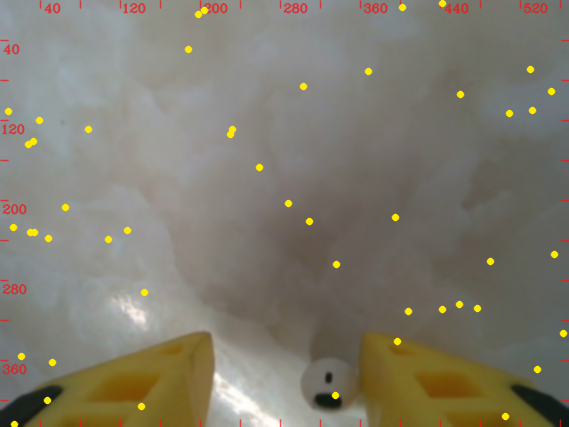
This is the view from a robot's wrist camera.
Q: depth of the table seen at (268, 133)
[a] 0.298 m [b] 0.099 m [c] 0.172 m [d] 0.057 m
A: b
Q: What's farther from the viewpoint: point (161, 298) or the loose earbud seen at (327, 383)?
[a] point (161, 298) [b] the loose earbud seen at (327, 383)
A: a
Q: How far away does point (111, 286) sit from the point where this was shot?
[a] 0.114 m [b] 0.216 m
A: a
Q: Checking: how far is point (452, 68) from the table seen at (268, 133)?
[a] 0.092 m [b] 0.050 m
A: b
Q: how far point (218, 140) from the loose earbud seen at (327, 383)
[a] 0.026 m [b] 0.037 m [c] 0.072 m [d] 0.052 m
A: c
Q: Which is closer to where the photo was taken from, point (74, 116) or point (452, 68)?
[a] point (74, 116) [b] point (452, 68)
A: b
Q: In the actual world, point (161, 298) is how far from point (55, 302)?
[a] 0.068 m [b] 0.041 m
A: b
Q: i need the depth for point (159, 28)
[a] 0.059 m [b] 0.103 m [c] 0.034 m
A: b
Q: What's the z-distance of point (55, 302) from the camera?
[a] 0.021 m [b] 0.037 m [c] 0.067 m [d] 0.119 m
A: d
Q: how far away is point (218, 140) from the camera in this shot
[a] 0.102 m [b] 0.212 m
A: a
